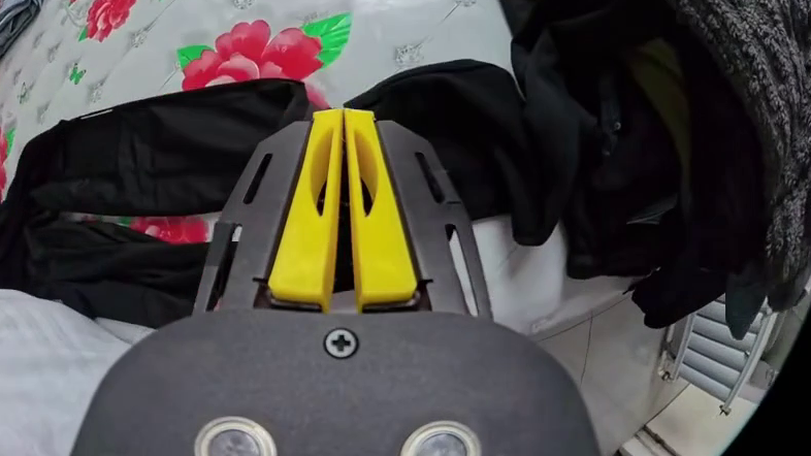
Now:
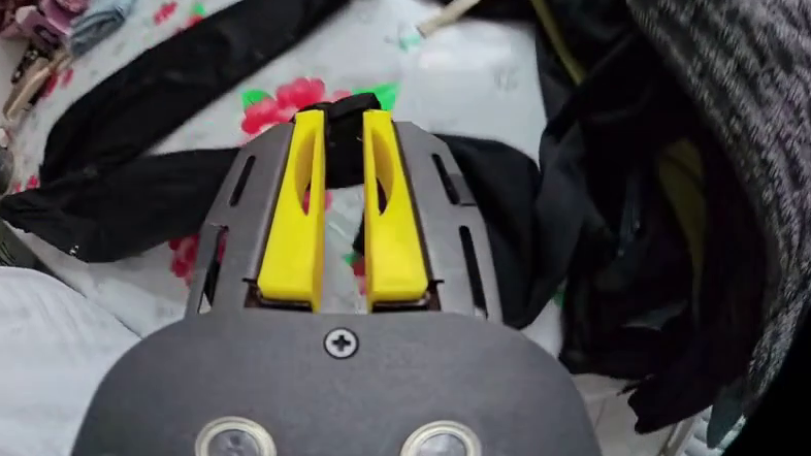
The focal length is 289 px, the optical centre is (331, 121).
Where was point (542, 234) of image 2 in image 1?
[534, 145]
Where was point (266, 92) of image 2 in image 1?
[205, 45]
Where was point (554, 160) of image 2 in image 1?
[532, 69]
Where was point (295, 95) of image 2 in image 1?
[238, 42]
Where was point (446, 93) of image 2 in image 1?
[403, 16]
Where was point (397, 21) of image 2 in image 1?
out of view
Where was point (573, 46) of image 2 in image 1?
out of view
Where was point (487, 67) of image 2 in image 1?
out of view
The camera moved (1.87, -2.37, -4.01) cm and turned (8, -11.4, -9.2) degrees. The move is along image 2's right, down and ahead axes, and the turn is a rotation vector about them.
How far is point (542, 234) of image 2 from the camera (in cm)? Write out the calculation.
In image 1: (534, 145)
Lens distortion: too large to triangulate
Depth ≈ 22.2 cm
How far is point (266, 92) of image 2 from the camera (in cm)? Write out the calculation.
In image 1: (205, 45)
Lens distortion: too large to triangulate
Depth ≈ 44.8 cm
